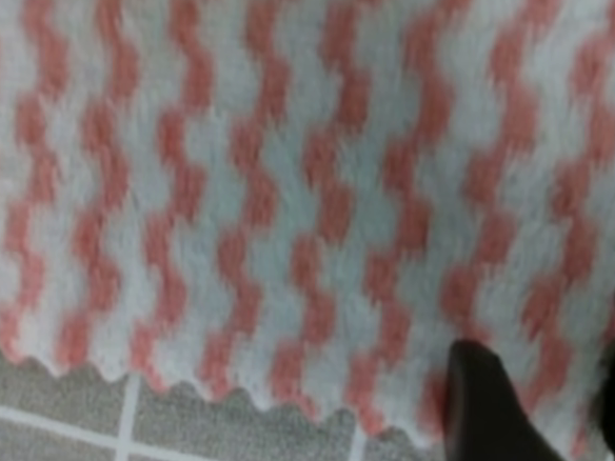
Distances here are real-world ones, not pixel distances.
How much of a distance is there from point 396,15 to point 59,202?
0.081 m

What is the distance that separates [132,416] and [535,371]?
3.54 inches

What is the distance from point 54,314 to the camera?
5.62 inches

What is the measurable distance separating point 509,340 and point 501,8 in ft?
0.219

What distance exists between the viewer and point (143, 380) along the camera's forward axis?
145 mm

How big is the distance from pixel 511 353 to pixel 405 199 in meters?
0.039

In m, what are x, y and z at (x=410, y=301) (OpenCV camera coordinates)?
(0.022, 0.015, 0.135)

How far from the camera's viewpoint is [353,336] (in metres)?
0.137

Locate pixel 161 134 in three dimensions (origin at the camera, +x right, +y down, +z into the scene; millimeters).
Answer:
(-31, -20, 137)

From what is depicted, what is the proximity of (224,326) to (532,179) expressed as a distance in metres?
0.071

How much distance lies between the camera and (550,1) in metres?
0.128

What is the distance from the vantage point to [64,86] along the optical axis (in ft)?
0.456

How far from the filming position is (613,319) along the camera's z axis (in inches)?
5.14

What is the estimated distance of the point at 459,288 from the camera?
134 mm

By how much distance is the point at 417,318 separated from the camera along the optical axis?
0.135 m

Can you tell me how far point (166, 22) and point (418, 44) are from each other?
0.052 m

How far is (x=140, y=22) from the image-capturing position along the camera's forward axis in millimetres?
136

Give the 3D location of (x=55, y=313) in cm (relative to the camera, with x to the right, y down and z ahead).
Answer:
(-5.6, 1.8, 14.3)
